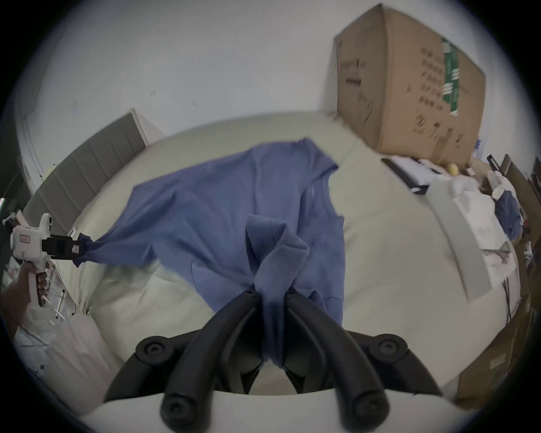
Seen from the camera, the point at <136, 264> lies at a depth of 22.7 centimeters.
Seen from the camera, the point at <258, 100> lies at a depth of 82.7 centimeters.
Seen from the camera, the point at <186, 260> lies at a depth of 21.9 centimeters.
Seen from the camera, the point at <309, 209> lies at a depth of 25.9 centimeters.
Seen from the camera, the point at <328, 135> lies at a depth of 51.7 centimeters.
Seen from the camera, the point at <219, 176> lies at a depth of 35.7 centimeters.
